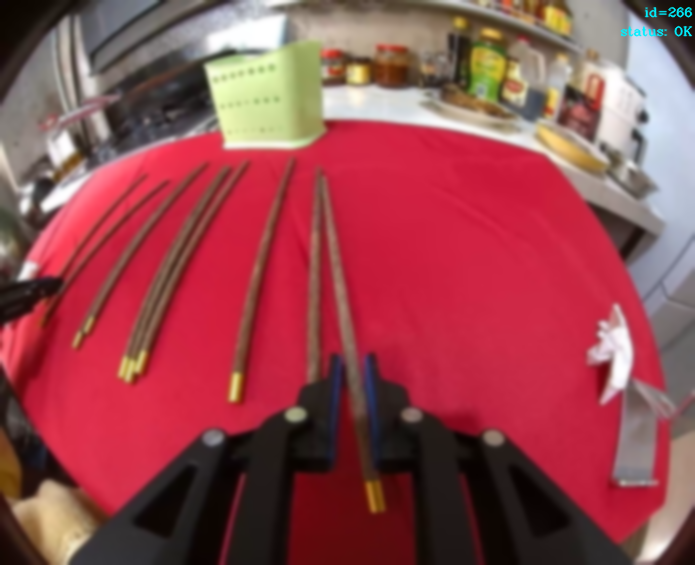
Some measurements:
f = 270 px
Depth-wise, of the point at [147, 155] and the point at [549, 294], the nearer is the point at [549, 294].
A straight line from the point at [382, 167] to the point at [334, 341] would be 19.1 cm long.
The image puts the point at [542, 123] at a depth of 34.7 cm.
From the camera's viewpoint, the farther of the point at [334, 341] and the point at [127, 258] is the point at [127, 258].
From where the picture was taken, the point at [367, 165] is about 24.9 cm away.
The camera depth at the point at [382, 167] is 24.7 cm.
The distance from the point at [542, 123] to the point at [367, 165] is 44.1 cm.
